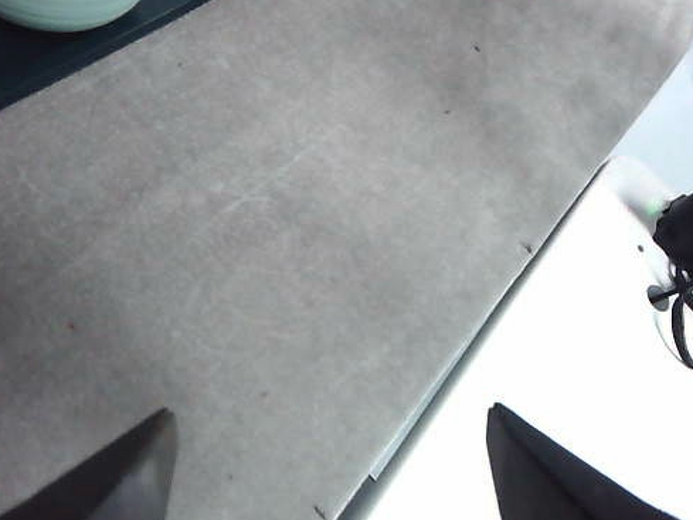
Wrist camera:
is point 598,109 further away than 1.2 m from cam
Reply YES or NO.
NO.

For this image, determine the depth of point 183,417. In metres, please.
0.289 m.

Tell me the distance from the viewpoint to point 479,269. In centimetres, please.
39.9 cm.

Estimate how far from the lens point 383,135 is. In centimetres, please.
40.9 cm.

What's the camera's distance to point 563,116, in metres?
0.495 m.

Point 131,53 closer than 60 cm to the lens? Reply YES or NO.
YES.

